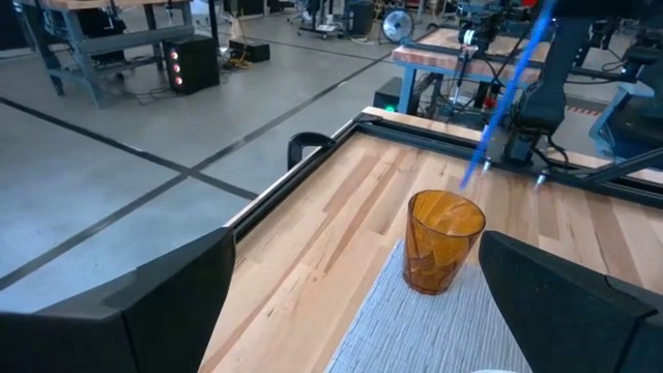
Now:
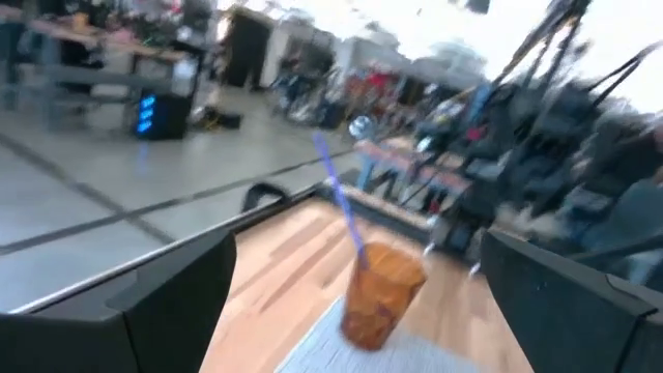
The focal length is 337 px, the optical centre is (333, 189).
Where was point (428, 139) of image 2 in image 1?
[473, 29]
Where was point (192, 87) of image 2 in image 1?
[211, 25]
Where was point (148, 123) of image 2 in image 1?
[182, 76]
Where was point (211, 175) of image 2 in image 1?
[254, 115]
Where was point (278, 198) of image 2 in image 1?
[320, 146]
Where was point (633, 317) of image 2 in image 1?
on the gripper
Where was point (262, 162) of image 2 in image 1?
[300, 88]
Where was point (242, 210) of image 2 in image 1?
[289, 166]
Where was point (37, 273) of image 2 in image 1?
[136, 237]
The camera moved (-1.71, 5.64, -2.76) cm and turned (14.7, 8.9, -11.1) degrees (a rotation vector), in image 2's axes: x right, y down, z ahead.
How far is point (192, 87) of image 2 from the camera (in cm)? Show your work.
Match in image 1: (211, 25)
Lens distortion: small
With the camera's turn undone = (211, 25) rotated by (-14.7, -8.9, 11.1) degrees = (189, 91)
Shift in y = 91 - 87 = 4 px, too small to triangulate
Depth ≈ 391.4 cm
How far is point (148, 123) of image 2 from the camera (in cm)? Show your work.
Match in image 1: (182, 76)
Lens distortion: small
With the camera's turn undone = (182, 76) rotated by (-14.7, -8.9, 11.1) degrees = (144, 129)
Shift in y = 129 - 123 = 6 px, too small to triangulate
Depth ≈ 335.2 cm
